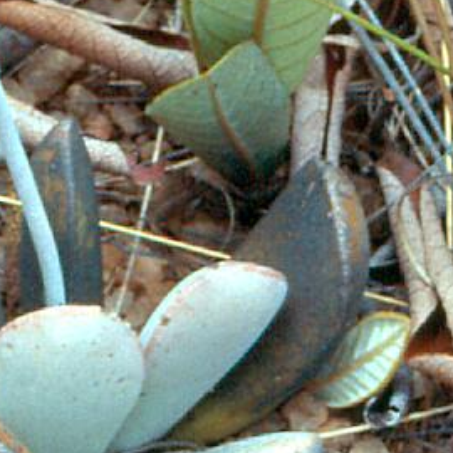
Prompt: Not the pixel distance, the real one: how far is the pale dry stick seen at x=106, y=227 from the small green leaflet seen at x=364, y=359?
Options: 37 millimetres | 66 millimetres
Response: 66 millimetres

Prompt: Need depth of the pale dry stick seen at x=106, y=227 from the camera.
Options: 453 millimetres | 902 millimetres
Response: 453 millimetres

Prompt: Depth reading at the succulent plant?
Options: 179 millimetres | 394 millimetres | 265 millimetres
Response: 394 millimetres

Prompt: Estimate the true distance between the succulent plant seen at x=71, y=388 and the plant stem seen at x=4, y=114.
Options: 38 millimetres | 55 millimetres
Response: 55 millimetres

